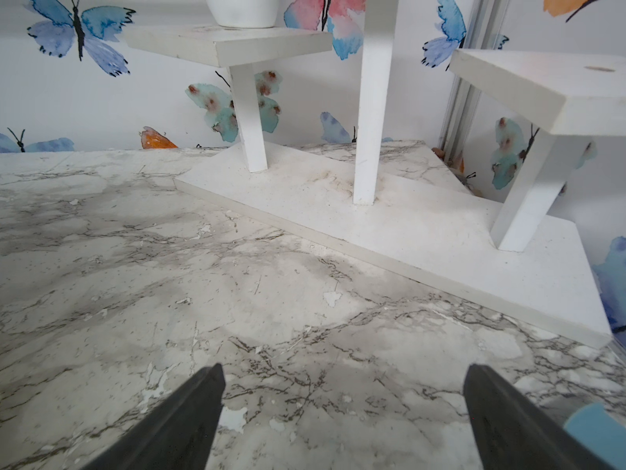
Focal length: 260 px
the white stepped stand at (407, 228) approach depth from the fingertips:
194 millimeters
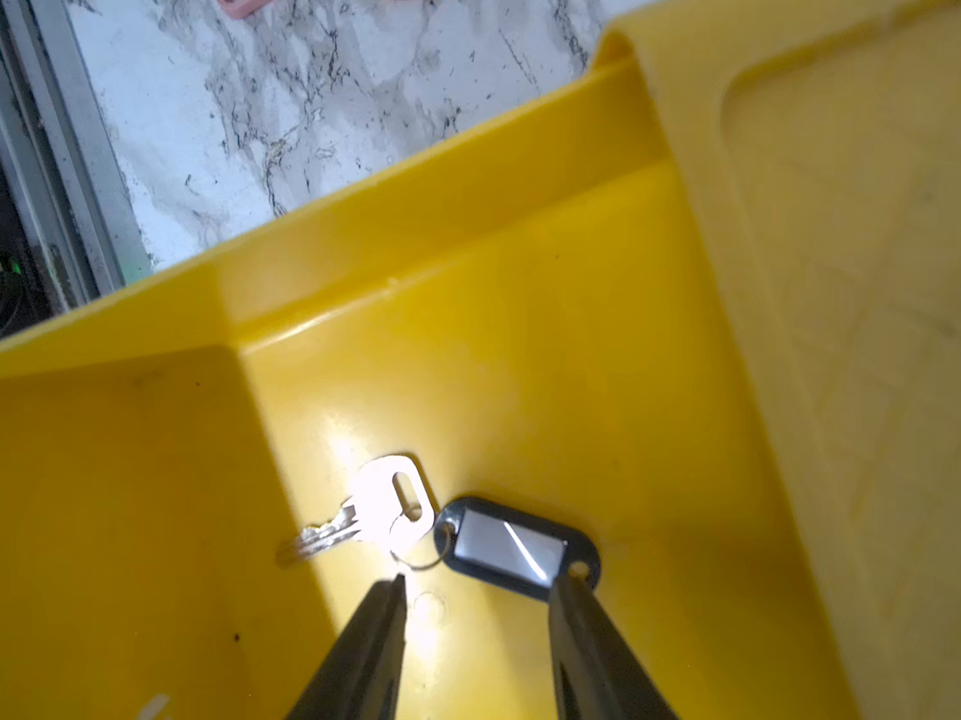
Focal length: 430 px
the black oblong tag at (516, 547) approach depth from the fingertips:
26 millimeters
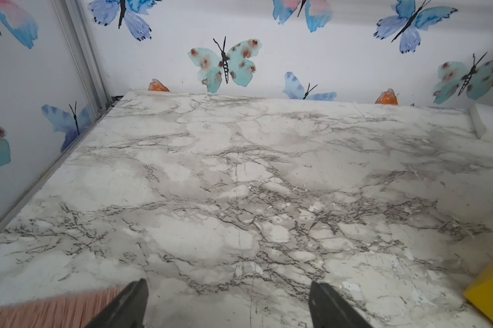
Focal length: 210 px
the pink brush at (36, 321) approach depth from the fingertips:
34 millimeters
